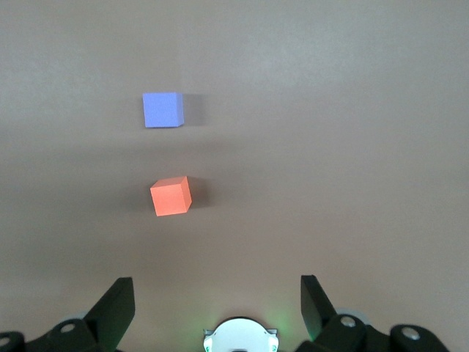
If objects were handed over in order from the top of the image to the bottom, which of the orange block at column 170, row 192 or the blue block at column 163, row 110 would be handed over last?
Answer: the orange block
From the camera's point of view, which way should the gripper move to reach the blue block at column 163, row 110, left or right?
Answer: left
